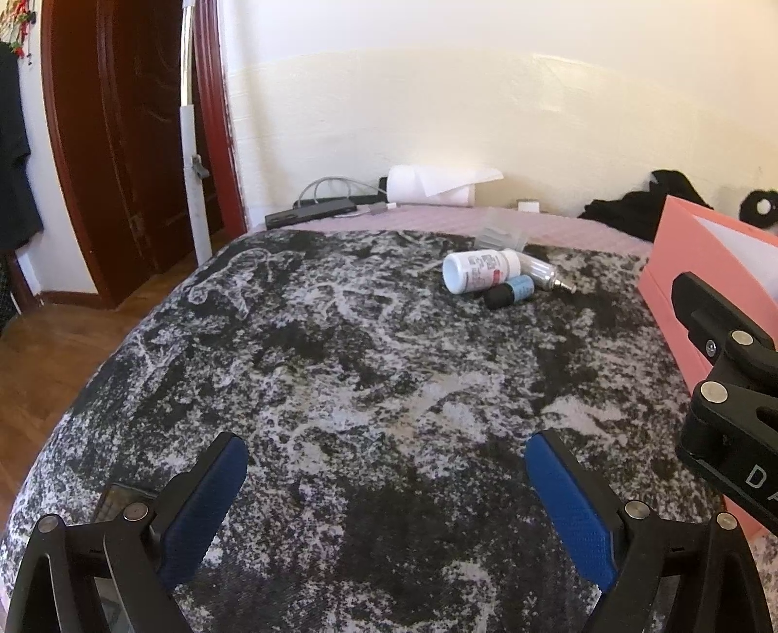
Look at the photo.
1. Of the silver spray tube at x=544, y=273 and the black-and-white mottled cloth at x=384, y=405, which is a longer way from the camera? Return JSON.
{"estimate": "silver spray tube"}
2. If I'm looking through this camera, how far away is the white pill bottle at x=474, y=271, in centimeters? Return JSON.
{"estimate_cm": 33.2}
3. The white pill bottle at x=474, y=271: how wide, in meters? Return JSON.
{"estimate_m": 0.041}
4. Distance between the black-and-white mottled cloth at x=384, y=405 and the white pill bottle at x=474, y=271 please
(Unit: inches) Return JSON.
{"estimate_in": 6.7}
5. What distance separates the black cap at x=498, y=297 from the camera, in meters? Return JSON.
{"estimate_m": 0.323}
